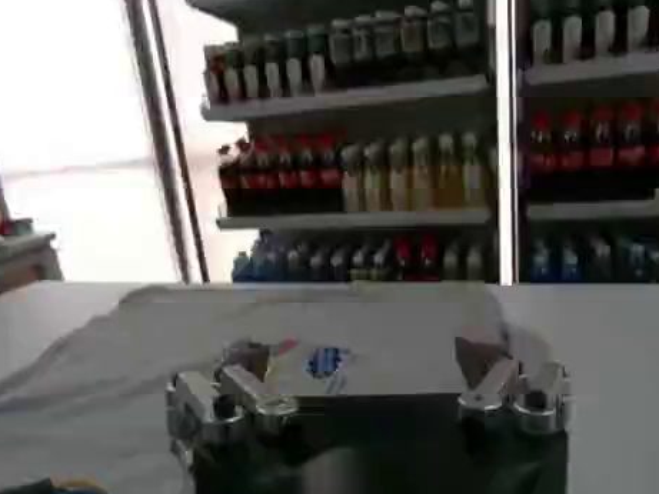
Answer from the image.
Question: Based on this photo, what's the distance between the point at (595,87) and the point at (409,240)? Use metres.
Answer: Best guess: 0.634 m.

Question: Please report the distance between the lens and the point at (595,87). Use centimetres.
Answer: Close to 117.6 cm.

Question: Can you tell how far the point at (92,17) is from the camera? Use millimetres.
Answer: 2269 mm.

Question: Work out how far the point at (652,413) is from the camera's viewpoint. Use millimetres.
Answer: About 331 mm from the camera.

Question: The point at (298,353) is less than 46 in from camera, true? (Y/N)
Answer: Y

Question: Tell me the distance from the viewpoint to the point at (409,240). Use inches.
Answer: About 55.9 in.

